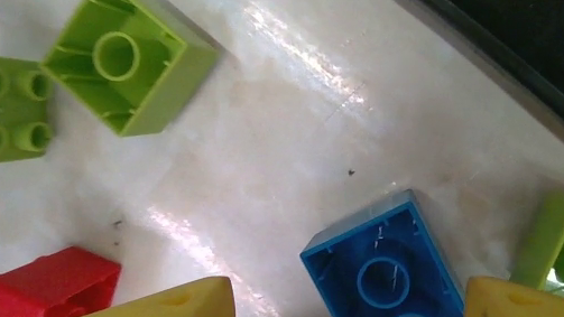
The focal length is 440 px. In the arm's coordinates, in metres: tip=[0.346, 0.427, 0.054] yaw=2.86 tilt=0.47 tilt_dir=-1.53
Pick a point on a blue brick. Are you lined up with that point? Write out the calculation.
Blue brick: at (389, 298)
Going straight down, the gripper lands at: (362, 268)
Offset right in the picture: about 0.006 m
Offset up in the picture: about -0.008 m
Picture right, in the arm's axes = (cos(yaw), sin(yaw)) = (cos(2.86), sin(2.86)) = (-0.961, 0.278)
Picture up, in the arm's axes = (-sin(yaw), cos(yaw)) = (-0.278, -0.961)
Move = offset right * picture right + offset up * picture up = 0.006 * (-0.961, 0.278) + (-0.008) * (-0.278, -0.961) = (-0.004, 0.009) m
New position = tip + move = (0.346, 0.427) + (-0.004, 0.009) = (0.342, 0.436) m
Length of the move = sqrt((-0.004)^2 + 0.009^2) = 0.010 m
Lined up (within 0.02 m)? 0.010 < 0.02, so yes
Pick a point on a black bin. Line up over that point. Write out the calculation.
Black bin: at (515, 5)
Going straight down, the gripper lands at: (362, 268)
Offset right in the picture: about 0.033 m
Offset up in the picture: about 0.061 m
Picture right, in the arm's axes = (cos(yaw), sin(yaw)) = (cos(2.86), sin(2.86)) = (-0.961, 0.278)
Picture up, in the arm's axes = (-sin(yaw), cos(yaw)) = (-0.278, -0.961)
Move = offset right * picture right + offset up * picture up = 0.033 * (-0.961, 0.278) + 0.061 * (-0.278, -0.961) = (-0.049, -0.049) m
New position = tip + move = (0.346, 0.427) + (-0.049, -0.049) = (0.297, 0.378) m
Length of the move = sqrt((-0.049)^2 + (-0.049)^2) = 0.069 m
Lined up to begin with (within 0.02 m)? 0.069 >= 0.02, so no
